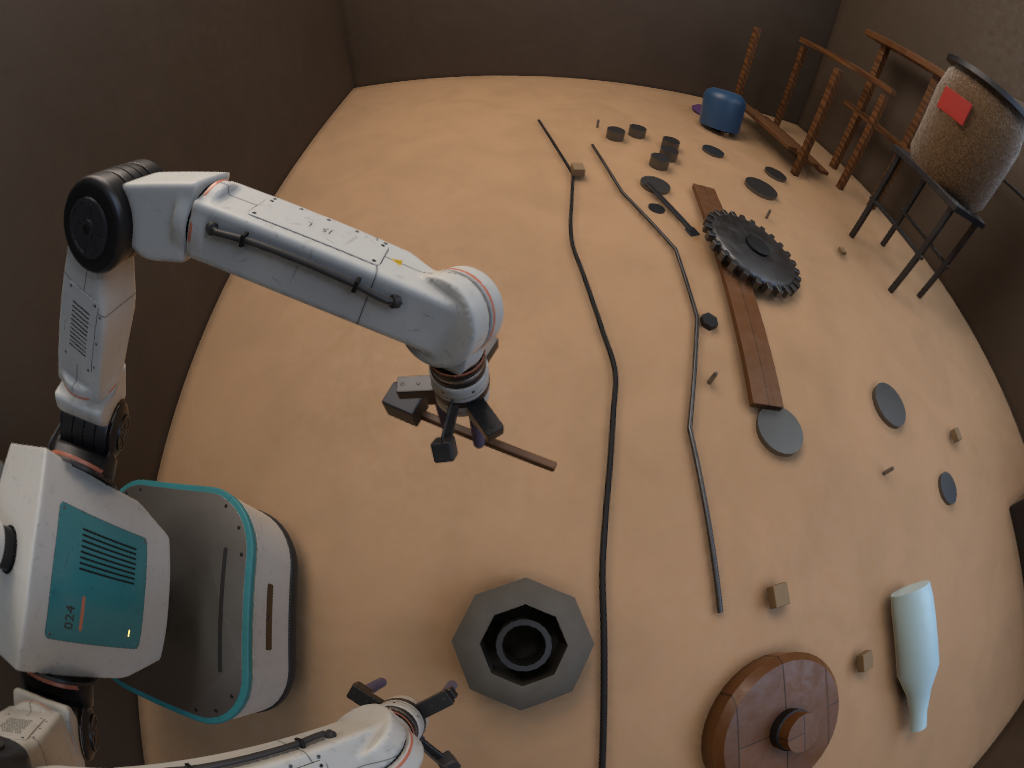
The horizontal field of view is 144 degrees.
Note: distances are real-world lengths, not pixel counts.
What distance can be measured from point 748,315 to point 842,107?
3179 millimetres

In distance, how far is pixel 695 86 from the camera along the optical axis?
2.660m

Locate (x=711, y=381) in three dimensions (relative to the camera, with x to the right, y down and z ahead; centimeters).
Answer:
(59.6, -0.7, 111.9)

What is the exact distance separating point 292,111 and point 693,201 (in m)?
2.181

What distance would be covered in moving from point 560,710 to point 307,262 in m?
0.940

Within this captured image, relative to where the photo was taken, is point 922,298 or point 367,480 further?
point 922,298

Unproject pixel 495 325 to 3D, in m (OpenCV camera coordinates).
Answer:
(-0.016, -0.055, 0.381)

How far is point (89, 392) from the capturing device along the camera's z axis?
330 mm

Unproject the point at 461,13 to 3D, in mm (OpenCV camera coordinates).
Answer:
(-379, -2778, 2148)

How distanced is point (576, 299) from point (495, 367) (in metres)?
0.373

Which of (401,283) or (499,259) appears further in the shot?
(499,259)

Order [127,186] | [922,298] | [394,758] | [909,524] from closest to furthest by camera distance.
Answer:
[127,186] → [394,758] → [909,524] → [922,298]

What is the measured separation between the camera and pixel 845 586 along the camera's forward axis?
2.595 ft

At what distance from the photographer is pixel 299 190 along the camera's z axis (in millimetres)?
1669

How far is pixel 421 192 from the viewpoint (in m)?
1.617

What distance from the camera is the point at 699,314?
128.4cm

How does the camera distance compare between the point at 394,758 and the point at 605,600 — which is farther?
the point at 605,600

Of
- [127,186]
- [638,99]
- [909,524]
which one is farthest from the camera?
[638,99]

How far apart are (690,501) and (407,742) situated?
0.869 metres

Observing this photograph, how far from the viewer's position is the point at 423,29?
7.316 ft

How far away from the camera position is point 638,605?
81.4 cm

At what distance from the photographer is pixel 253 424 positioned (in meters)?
1.021

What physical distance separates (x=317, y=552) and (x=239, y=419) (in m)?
0.488
